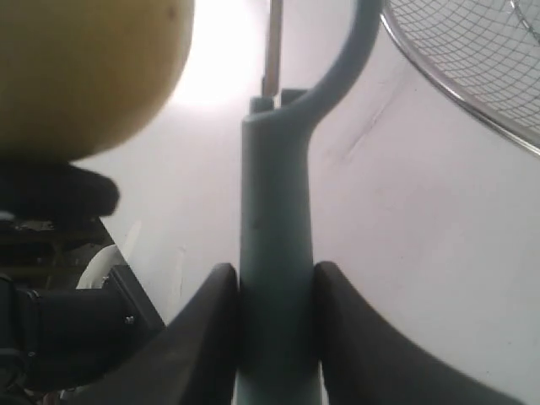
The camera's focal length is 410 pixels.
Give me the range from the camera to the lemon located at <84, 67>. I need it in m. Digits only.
0.062

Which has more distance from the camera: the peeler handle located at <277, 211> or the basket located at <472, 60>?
basket

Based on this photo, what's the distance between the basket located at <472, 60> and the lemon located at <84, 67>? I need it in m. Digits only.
0.234

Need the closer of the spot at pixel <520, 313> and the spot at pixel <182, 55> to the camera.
spot at pixel <182, 55>

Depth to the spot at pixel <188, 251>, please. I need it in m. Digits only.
0.409

